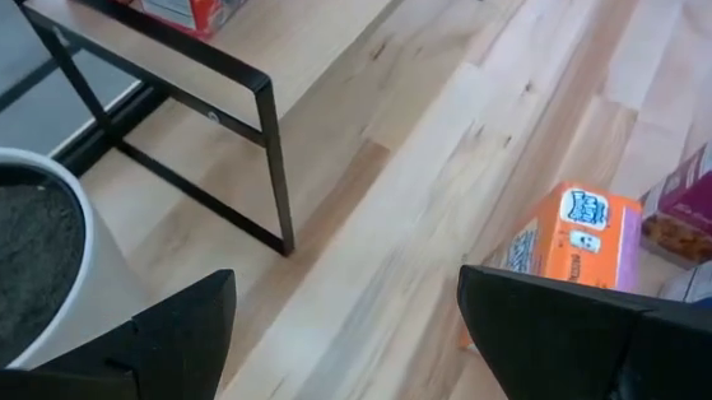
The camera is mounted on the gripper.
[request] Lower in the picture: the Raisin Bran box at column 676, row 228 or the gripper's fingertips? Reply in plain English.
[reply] The gripper's fingertips are lower in the picture.
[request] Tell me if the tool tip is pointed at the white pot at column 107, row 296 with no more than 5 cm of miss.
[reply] no
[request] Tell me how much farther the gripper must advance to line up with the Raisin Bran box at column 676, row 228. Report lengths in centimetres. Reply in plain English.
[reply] The axial distance from the jaws to the Raisin Bran box at column 676, row 228 is 17.9 cm.
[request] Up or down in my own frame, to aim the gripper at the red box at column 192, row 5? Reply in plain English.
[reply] In the tool frame, pointing straight at the red box at column 192, row 5 requires the gripper to move up.
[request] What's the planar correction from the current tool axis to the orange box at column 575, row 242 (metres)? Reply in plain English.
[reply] To line the gripper up with the orange box at column 575, row 242 in its own frame, it should move 0.118 m right and 0.024 m down.
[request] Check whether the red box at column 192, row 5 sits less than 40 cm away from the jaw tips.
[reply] yes
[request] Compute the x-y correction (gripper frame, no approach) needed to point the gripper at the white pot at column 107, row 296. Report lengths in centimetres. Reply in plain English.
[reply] The in-plane displacement from the gripper axis to the white pot at column 107, row 296 amounts to 11.1 cm left and 5.3 cm down.
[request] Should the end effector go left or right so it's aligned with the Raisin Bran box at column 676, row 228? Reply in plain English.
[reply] In the photo, the Raisin Bran box at column 676, row 228 is found to the right of the gripper.
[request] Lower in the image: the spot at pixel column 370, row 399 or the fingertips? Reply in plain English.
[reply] The spot at pixel column 370, row 399 is lower in the image.
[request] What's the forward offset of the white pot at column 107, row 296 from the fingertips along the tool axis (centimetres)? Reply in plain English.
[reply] Moving straight along its axis, the tool tip reaches the level of the white pot at column 107, row 296 after 8.3 cm.
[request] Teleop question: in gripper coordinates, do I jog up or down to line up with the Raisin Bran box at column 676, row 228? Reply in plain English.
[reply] For pointing at the Raisin Bran box at column 676, row 228, the required vertical shift in the gripper's frame is down.
